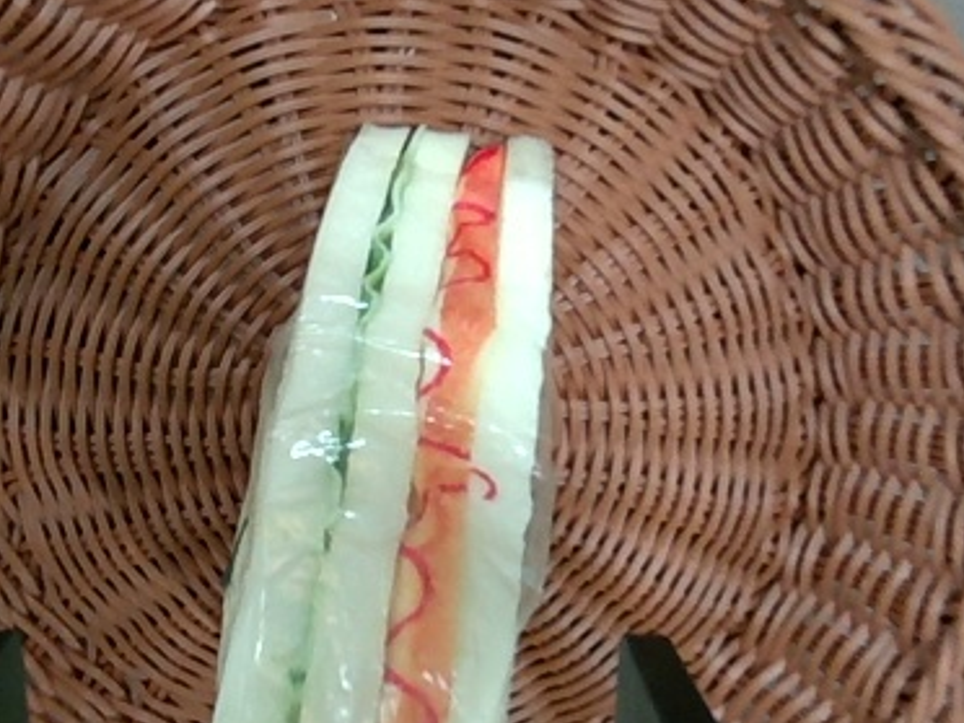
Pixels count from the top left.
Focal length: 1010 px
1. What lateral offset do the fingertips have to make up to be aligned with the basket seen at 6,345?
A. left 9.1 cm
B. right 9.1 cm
A. left 9.1 cm
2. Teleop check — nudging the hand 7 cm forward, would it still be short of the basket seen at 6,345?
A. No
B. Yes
B. Yes
